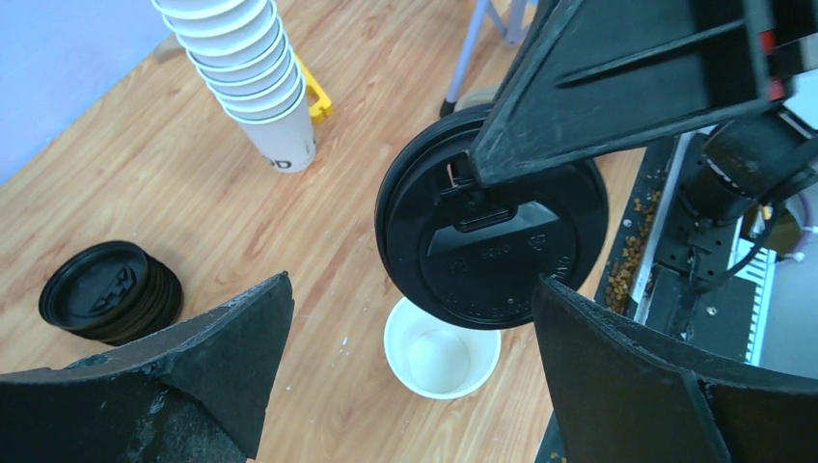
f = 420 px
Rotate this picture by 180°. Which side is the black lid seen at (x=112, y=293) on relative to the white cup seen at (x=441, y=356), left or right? right
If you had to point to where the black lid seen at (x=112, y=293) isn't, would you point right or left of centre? right
